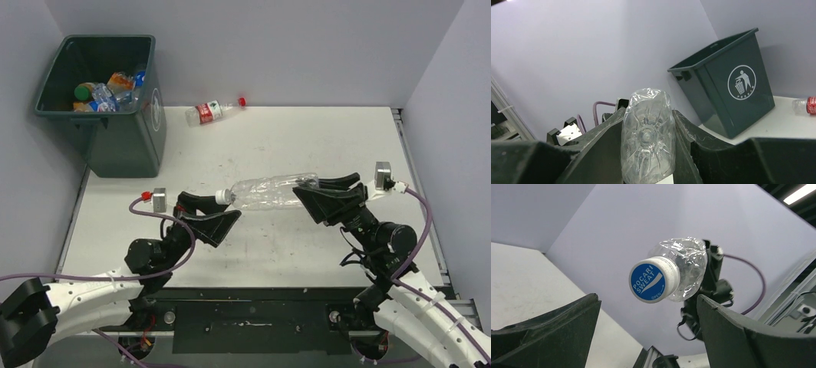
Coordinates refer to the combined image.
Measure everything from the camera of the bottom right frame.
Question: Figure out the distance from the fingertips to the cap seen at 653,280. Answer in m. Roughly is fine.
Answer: 0.05 meters

